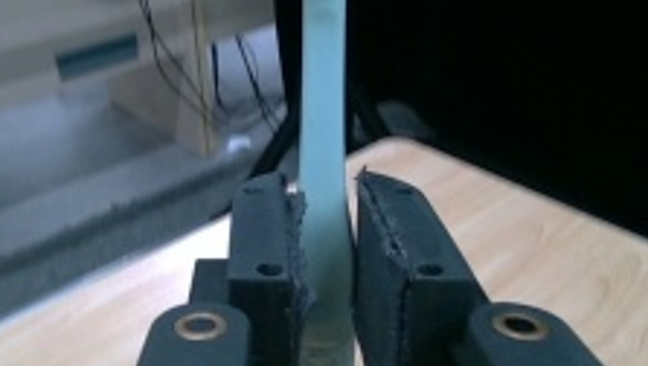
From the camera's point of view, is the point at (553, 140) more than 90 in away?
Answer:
no
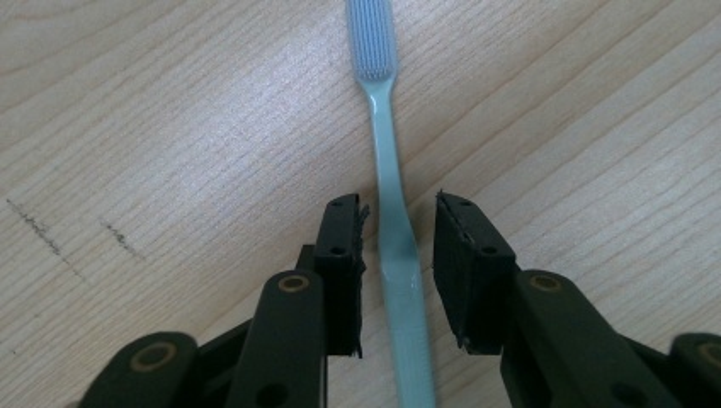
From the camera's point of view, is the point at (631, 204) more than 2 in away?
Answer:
yes
